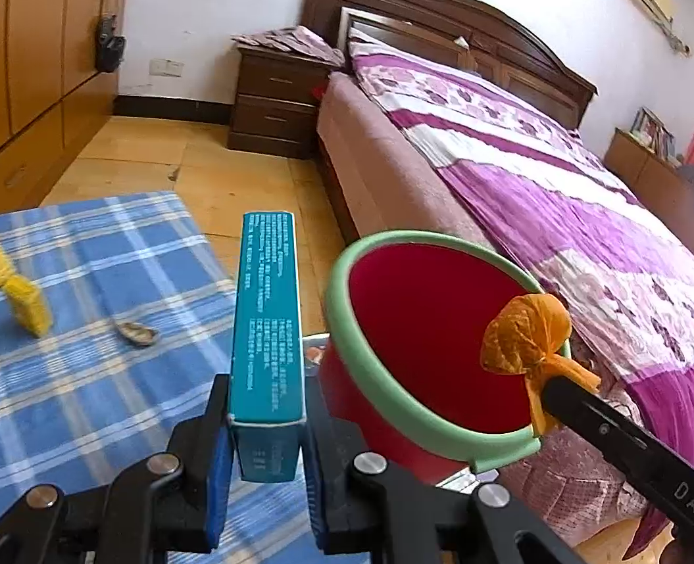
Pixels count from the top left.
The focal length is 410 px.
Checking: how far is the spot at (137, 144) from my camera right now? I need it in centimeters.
Maybe 162.5 cm.

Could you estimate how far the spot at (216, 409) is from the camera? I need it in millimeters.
That's 88 mm.

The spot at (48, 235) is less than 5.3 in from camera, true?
No.

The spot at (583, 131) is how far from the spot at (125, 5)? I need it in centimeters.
Just about 311.9 cm.

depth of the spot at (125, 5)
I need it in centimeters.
145.9 cm from the camera.

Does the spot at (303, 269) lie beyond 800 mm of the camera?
Yes.

